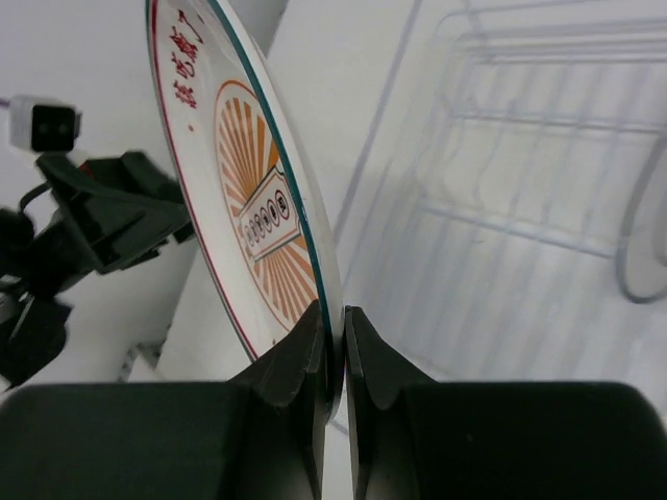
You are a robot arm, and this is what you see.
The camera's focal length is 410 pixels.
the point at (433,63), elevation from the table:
0.000 metres.
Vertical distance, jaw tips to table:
0.279 metres.
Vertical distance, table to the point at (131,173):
0.240 metres.
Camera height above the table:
0.396 metres.
